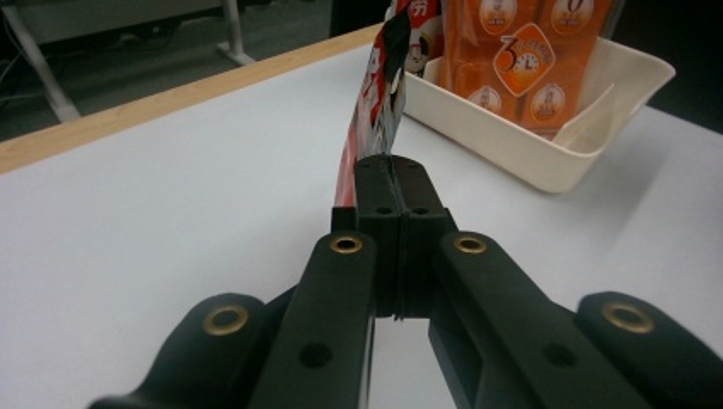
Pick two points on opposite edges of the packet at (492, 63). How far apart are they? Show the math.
True span ~ 13.5 cm
Edge pixels: (442, 60), (583, 70)
Apparent span = sqrt((583 - 442)**2 + (70 - 60)**2) = 141 px
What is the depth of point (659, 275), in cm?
27.7
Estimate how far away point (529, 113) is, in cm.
35.5
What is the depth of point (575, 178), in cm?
30.0
